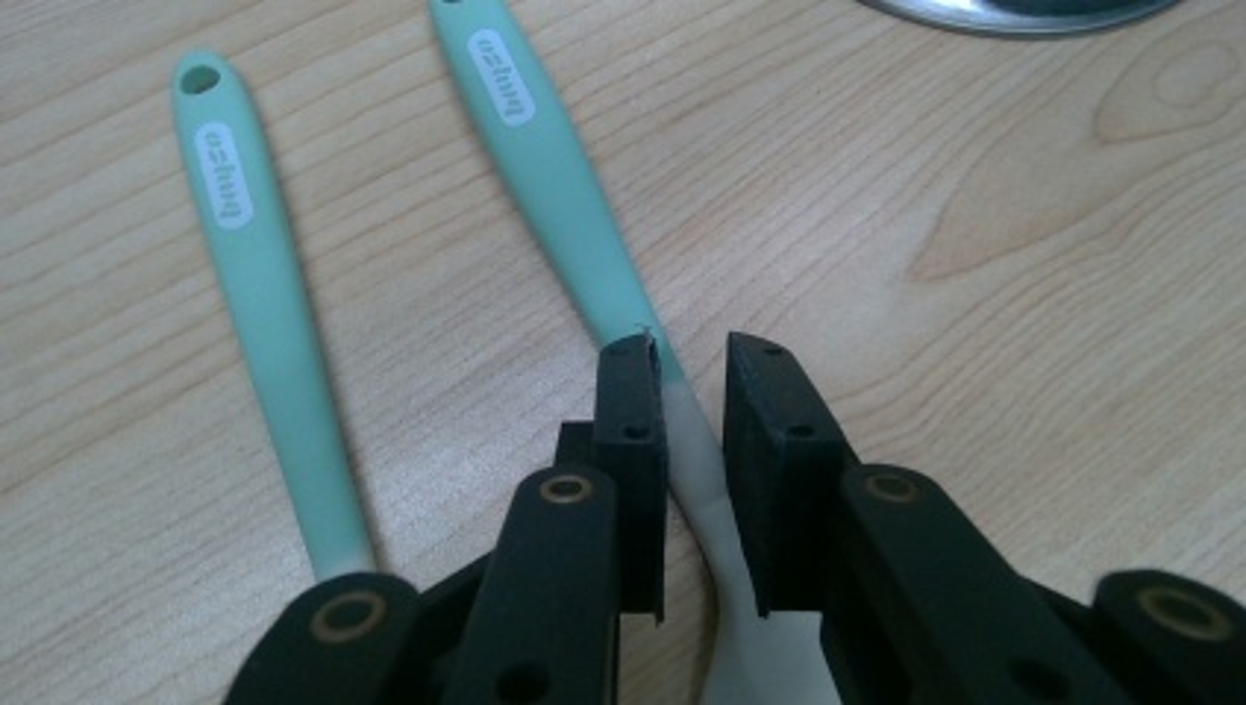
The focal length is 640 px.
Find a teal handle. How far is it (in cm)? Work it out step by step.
Location: (230, 177)
Opposite edges: (232, 324), (305, 304)
Size in the image = √((305 - 232)² + (324 - 304)²) = 76 px
Actual size ≈ 1.3 cm
Distance = focal length · actual size / size in the image = 640 · 1.3 / 76 = 10.9 cm
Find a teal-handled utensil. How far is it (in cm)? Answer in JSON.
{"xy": [768, 668], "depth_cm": 9.0}
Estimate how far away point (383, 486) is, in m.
0.112
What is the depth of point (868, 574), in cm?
6.3
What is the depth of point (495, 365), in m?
0.119
